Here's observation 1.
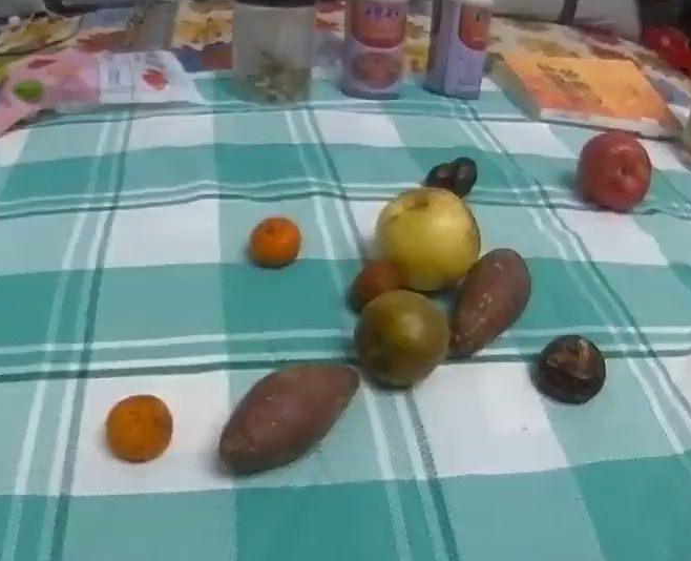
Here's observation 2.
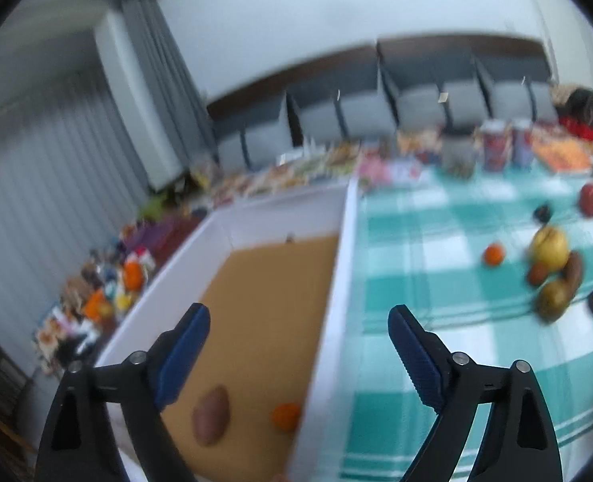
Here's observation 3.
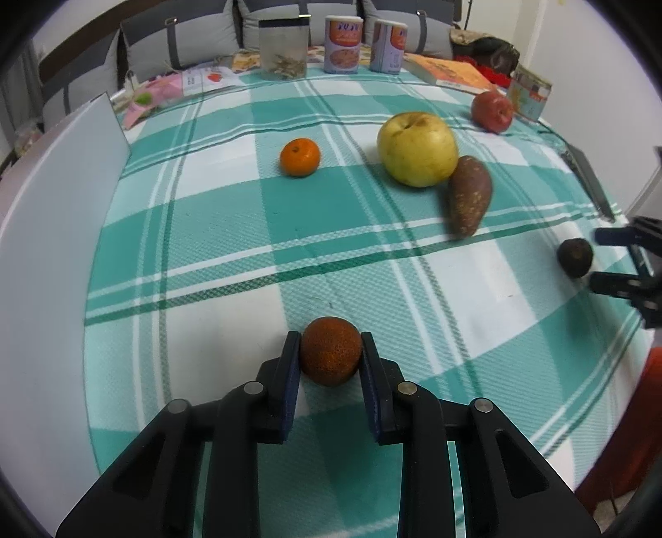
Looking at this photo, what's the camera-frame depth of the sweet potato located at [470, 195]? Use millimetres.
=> Estimated at 156 mm.
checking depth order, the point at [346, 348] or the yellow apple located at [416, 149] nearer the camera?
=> Going with the point at [346, 348].
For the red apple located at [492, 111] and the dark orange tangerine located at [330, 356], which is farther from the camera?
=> That's the red apple.
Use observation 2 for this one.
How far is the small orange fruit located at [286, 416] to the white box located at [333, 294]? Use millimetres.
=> Around 134 mm, point to point.
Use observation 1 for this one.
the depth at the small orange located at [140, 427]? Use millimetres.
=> Depth: 276 mm.
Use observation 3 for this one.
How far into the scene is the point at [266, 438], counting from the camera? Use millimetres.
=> I'd say 65 mm.
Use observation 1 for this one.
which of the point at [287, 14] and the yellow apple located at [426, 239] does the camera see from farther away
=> Probably the point at [287, 14].
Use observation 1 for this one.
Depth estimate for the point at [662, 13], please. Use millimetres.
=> I'd estimate 1374 mm.
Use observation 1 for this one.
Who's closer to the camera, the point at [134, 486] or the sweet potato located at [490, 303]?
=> The point at [134, 486] is the nearer one.
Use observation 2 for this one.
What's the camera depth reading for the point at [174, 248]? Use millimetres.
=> The point at [174, 248] sits about 902 mm away.
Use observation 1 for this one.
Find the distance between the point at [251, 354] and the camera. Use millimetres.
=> 346 mm or so.
